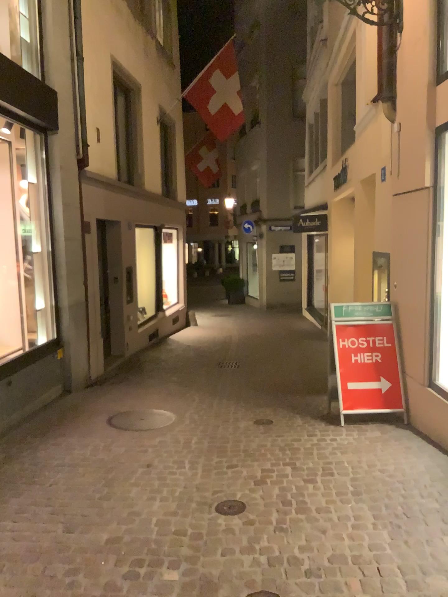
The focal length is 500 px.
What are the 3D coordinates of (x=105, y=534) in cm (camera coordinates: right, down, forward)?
(-70, 143, 295)

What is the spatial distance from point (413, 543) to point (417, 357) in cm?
207

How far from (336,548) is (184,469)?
1449 mm

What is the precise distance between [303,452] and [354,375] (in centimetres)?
111

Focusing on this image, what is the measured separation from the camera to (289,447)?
421 centimetres

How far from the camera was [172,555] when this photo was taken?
2750 millimetres

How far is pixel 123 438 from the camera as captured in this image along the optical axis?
14.8 feet

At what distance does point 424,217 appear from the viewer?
432 centimetres

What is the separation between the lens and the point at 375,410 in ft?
15.9

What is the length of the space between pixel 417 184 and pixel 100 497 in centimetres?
355

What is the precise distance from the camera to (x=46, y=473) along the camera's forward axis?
12.4 feet

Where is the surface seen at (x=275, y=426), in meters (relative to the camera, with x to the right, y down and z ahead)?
(0.50, 1.28, 4.75)

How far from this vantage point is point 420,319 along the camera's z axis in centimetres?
449

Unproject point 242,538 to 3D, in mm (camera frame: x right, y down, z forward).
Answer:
(113, 1421, 2881)

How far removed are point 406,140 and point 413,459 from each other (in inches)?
105

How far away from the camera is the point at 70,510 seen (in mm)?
3221

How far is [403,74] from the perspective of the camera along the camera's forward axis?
429 centimetres
